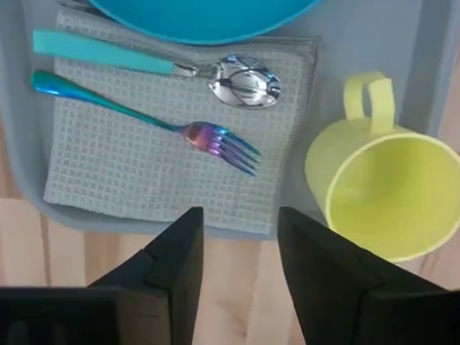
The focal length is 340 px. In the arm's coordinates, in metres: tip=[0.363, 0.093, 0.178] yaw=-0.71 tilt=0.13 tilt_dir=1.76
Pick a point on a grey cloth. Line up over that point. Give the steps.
Grey cloth: at (157, 170)
Spot straight below the gripper: (243, 127)
Error right in the image ≈ -0.071 m
Error up in the image ≈ -0.037 m
Image right, in the arm's axes = (cos(yaw), sin(yaw)) = (cos(-0.71), sin(-0.71)) = (0.758, -0.652)
Image up, in the arm's axes = (-sin(yaw), cos(yaw)) = (0.652, 0.758)
Move = error right × image right + error up × image up = -0.071 × (0.758, -0.652) + (-0.037) × (0.652, 0.758) = (-0.078, 0.018) m
Target = tip + move = (0.363, 0.093) + (-0.078, 0.018) = (0.285, 0.111) m
Length of the move = √((-0.078)² + 0.018²) = 0.080 m
Lined up to begin with (within 0.02 m)? 0.080 ≥ 0.02, so no
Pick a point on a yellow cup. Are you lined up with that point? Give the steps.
Yellow cup: at (389, 197)
Spot straight below the gripper: (243, 127)
Error right in the image ≈ 0.106 m
Error up in the image ≈ -0.042 m
Image right, in the arm's axes = (cos(yaw), sin(yaw)) = (cos(-0.71), sin(-0.71)) = (0.758, -0.652)
Image up, in the arm's axes = (-sin(yaw), cos(yaw)) = (0.652, 0.758)
Move = error right × image right + error up × image up = 0.106 × (0.758, -0.652) + (-0.042) × (0.652, 0.758) = (0.053, -0.101) m
Target = tip + move = (0.363, 0.093) + (0.053, -0.101) = (0.416, -0.008) m
Length of the move = √(0.053² + (-0.101)²) = 0.114 m
Lined up (within 0.02 m)? 0.114 ≥ 0.02, so no
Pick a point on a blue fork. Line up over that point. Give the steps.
Blue fork: at (146, 119)
Spot straight below the gripper: (243, 127)
Error right in the image ≈ -0.079 m
Error up in the image ≈ 0.006 m
Image right, in the arm's axes = (cos(yaw), sin(yaw)) = (cos(-0.71), sin(-0.71)) = (0.758, -0.652)
Image up, in the arm's axes = (-sin(yaw), cos(yaw)) = (0.652, 0.758)
Move = error right × image right + error up × image up = -0.079 × (0.758, -0.652) + 0.006 × (0.652, 0.758) = (-0.056, 0.056) m
Target = tip + move = (0.363, 0.093) + (-0.056, 0.056) = (0.307, 0.149) m
Length of the move = √((-0.056)² + 0.056²) = 0.079 m
Lined up to begin with (within 0.02 m)? 0.079 ≥ 0.02, so no
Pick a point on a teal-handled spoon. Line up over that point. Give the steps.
Teal-handled spoon: at (157, 68)
Spot straight below the gripper: (243, 127)
Error right in the image ≈ -0.067 m
Error up in the image ≈ 0.046 m
Image right, in the arm's axes = (cos(yaw), sin(yaw)) = (cos(-0.71), sin(-0.71)) = (0.758, -0.652)
Image up, in the arm's axes = (-sin(yaw), cos(yaw)) = (0.652, 0.758)
Move = error right × image right + error up × image up = -0.067 × (0.758, -0.652) + 0.046 × (0.652, 0.758) = (-0.021, 0.079) m
Target = tip + move = (0.363, 0.093) + (-0.021, 0.079) = (0.342, 0.172) m
Length of the move = √((-0.021)² + 0.079²) = 0.082 m
Lined up to begin with (within 0.02 m)? 0.082 ≥ 0.02, so no
